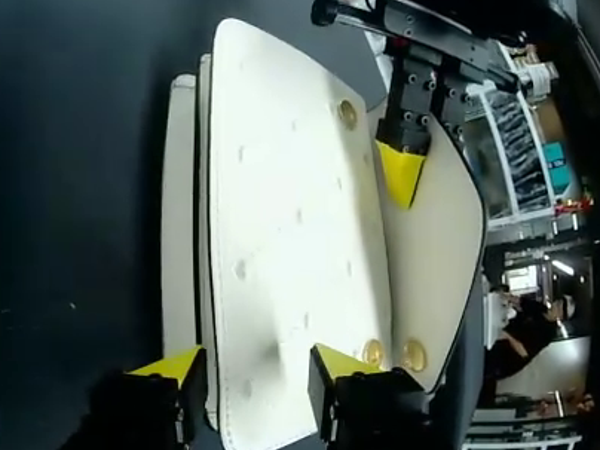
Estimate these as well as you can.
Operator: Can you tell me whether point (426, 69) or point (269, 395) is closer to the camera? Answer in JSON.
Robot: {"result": "point (269, 395)"}
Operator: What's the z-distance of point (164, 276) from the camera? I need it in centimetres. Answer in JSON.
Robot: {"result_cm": 12.7}
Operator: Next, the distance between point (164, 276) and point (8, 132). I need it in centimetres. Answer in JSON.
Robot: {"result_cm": 10.0}
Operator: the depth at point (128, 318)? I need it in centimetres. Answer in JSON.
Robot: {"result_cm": 12.3}
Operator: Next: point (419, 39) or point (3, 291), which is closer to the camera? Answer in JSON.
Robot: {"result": "point (3, 291)"}
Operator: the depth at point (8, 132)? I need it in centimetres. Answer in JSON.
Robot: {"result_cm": 8.7}
